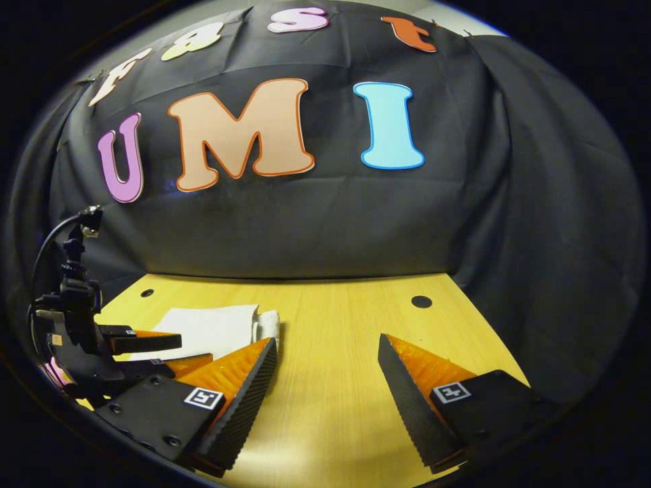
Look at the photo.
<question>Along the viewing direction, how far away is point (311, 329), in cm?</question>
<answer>Around 44.3 centimetres.</answer>
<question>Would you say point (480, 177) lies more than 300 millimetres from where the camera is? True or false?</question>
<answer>true</answer>
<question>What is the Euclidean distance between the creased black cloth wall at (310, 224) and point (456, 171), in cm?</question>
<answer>~43.7 centimetres</answer>
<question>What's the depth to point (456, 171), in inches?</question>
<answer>About 19.5 inches.</answer>
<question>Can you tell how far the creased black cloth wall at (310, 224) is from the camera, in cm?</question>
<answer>55.1 centimetres or so.</answer>
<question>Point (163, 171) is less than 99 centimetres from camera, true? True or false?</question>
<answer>true</answer>
